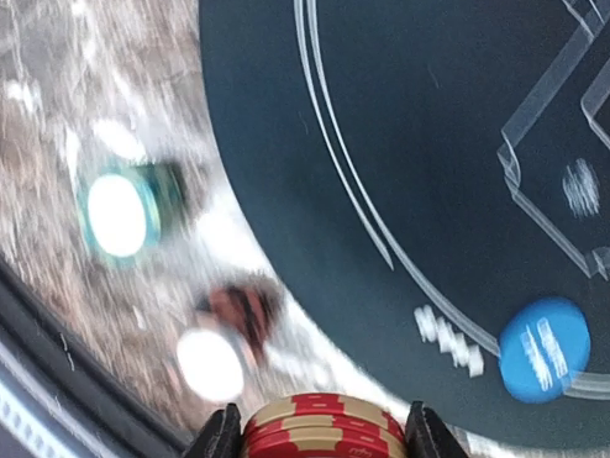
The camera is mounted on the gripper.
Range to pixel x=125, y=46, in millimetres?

The range from the camera to pixel x=125, y=46 is 173 mm.

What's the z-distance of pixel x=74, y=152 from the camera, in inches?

In this image, the depth of pixel x=74, y=152 is roughly 7.3 in.

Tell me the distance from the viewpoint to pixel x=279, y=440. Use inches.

The camera is separated from pixel x=279, y=440 by 3.3 in.

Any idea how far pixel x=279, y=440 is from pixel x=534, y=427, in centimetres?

The estimated distance from pixel x=534, y=427 to pixel x=279, y=440 is 17.5 cm.

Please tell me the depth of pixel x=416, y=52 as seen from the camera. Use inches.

Along the camera's viewing axis, pixel x=416, y=52 is 6.2 in out.

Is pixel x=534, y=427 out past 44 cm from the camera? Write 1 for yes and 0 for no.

0

